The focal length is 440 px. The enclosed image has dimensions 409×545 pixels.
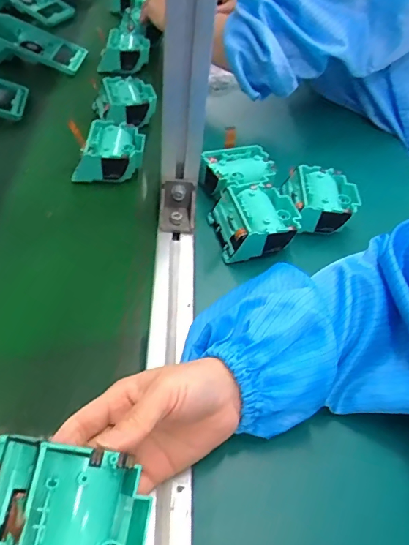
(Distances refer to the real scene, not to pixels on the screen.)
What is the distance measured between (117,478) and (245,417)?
105 mm

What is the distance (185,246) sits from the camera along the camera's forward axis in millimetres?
454

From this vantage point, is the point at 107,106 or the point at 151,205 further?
the point at 107,106

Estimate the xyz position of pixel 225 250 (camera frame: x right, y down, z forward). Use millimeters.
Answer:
(21, -22, 444)

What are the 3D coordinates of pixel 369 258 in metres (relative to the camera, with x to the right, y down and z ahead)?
(0.135, -0.011, 0.361)

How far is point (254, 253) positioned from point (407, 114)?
363 mm

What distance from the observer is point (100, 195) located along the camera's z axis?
511mm

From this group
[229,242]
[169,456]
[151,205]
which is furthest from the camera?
[151,205]

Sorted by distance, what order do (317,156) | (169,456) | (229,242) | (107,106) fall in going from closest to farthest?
(169,456), (229,242), (107,106), (317,156)

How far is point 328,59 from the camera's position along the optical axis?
0.51 m

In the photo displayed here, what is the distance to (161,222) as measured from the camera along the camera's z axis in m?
0.47

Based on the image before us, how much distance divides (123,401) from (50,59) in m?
0.60

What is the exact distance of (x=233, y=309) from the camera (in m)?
0.33

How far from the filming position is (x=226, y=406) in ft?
0.95

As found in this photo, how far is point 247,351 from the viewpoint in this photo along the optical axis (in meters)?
0.30

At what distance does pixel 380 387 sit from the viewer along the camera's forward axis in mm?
332

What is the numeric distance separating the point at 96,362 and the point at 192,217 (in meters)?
0.18

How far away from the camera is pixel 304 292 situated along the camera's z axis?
1.070ft

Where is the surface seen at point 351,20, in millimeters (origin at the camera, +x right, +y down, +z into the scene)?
(171, -293, 514)

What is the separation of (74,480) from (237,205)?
300mm

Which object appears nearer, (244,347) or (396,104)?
(244,347)

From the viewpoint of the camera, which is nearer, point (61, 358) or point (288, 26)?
point (61, 358)

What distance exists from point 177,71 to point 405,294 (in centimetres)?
27.3
